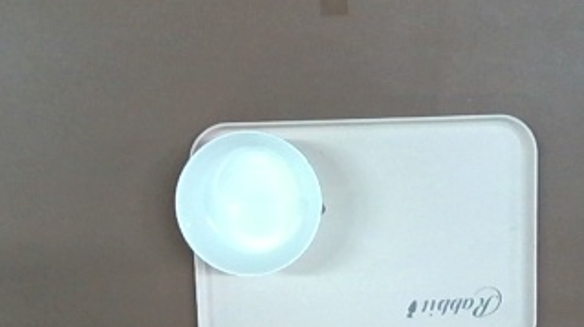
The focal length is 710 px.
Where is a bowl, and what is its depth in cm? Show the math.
Pixel: (251, 198)
Endpoints: (174, 203), (323, 203)
Apparent span = 323 - 174 = 149 px
Actual span ~ 12.1 cm
Depth = focal length * actual span / apparent span = 710 * 12.1 / 149 = 57.7 cm
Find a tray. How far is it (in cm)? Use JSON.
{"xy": [438, 256], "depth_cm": 64.0}
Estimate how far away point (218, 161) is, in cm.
59.7
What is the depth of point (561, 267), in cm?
64.5
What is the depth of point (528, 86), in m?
0.626
